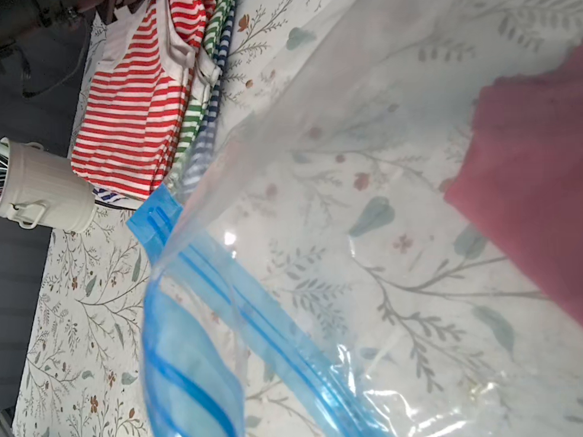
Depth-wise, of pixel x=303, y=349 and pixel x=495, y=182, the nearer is pixel x=495, y=182.
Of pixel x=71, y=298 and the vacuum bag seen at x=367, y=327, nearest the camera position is the vacuum bag seen at x=367, y=327.
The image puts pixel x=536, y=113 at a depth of 22 cm.
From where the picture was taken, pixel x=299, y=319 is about 28 cm away.
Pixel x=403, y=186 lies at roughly 25 cm from the camera.
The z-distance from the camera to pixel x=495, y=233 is 22 cm.
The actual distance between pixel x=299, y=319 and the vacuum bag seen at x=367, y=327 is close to 5 cm.
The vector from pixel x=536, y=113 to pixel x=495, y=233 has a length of 6 cm.
